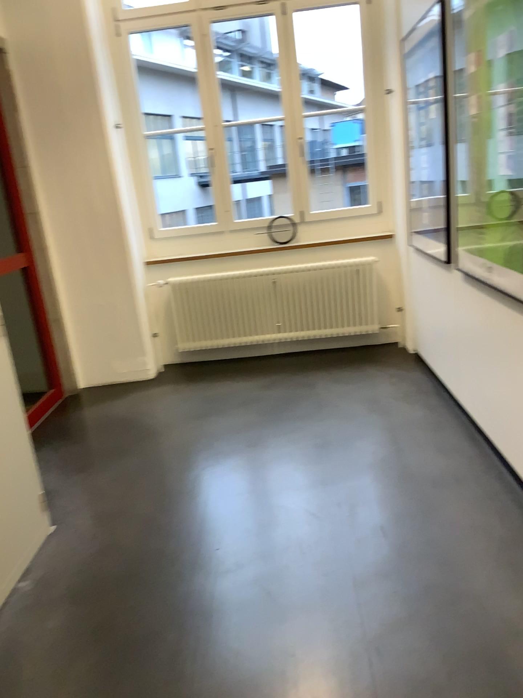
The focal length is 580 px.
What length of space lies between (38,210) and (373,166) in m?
2.51

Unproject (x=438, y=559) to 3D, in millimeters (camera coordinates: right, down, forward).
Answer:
(651, 793, 2113)

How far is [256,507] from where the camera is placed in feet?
8.52

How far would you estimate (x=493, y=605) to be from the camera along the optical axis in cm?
188

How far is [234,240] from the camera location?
15.5 ft

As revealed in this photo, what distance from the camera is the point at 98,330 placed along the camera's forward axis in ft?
14.4

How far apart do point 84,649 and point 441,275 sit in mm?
2514

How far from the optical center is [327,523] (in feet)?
7.91

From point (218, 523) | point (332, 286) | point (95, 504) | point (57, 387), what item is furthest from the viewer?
point (332, 286)

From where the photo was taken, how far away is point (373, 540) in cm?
227

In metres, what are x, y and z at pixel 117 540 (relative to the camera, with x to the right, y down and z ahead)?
(-0.61, 0.84, 2.45)

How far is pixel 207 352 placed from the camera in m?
4.69

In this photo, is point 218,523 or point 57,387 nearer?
point 218,523

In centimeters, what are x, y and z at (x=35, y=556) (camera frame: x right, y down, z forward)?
(-92, 88, 238)

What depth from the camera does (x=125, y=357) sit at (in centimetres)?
451

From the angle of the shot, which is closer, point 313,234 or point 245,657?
point 245,657

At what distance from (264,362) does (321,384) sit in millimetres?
736

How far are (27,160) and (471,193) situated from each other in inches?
117

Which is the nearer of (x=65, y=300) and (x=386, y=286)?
(x=65, y=300)

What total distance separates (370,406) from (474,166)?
1.59 metres

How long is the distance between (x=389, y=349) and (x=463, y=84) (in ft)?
7.20

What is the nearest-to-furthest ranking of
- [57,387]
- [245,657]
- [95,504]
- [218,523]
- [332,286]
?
1. [245,657]
2. [218,523]
3. [95,504]
4. [57,387]
5. [332,286]

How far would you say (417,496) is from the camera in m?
2.52
